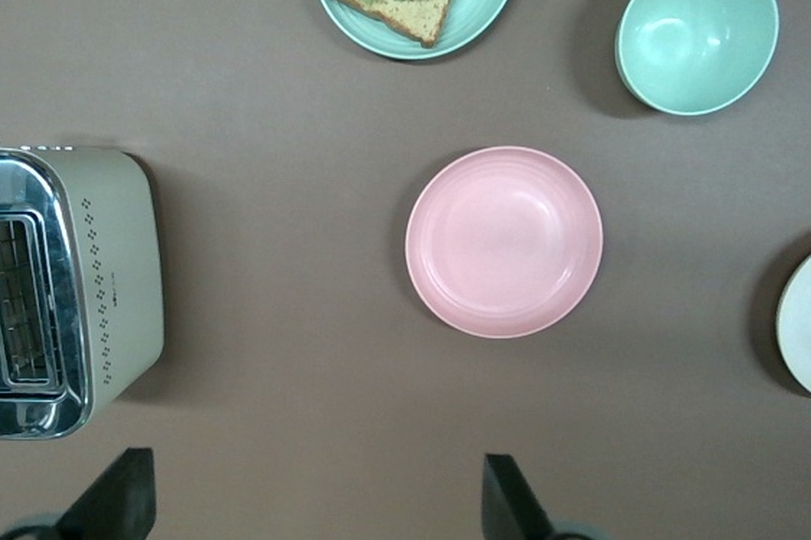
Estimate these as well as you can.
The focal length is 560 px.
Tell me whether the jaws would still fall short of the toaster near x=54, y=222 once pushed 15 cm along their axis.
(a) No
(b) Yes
(b) Yes
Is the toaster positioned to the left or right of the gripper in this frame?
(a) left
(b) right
(a) left
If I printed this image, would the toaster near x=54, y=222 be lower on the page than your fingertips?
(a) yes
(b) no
(b) no
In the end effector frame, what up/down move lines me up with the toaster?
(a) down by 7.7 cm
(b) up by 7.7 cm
(b) up by 7.7 cm
